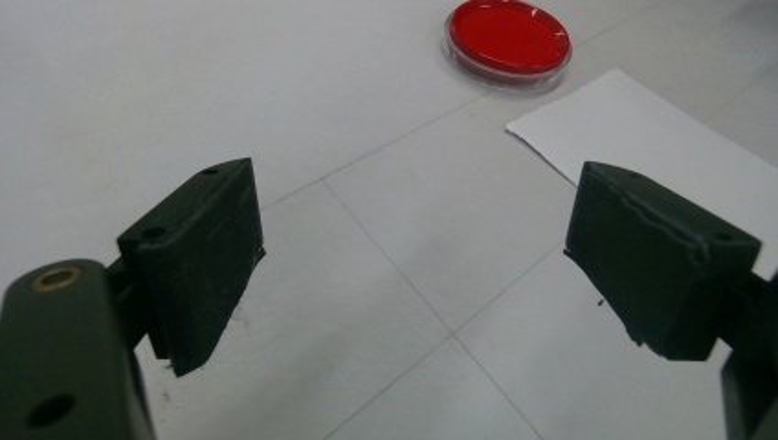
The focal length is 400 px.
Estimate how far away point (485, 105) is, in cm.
23.0
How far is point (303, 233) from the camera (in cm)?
17.3
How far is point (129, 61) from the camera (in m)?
0.223
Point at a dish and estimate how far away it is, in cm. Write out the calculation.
Location: (509, 41)
Edges: (448, 42), (569, 42)
Span in the image = 569 − 448 = 121 px
Real span ≈ 7.7 cm
Distance from the camera = focal length × real span ÷ span in the image = 400 × 7.7 ÷ 121 = 25.5 cm
